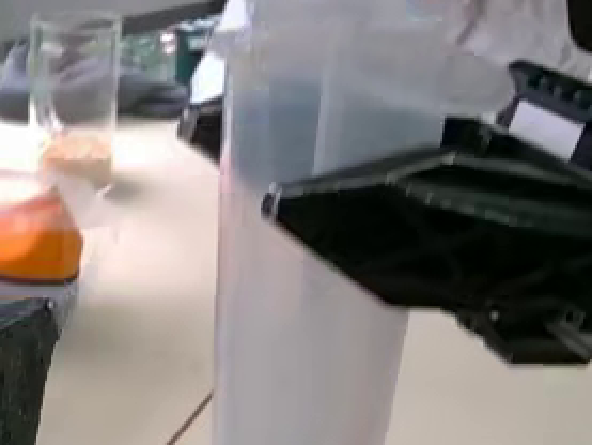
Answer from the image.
Prompt: Say the depth of the spot at pixel 3,409. [cm] Round it.
Response: Around 8 cm

Prompt: Compared to the spot at pixel 30,420, how much farther from the lens is the spot at pixel 289,289 (cm)? Round it.
Response: Around 6 cm

Prompt: If I'm looking through this camera, how far away is the spot at pixel 496,3 (cm)? Round it.
Response: Around 100 cm

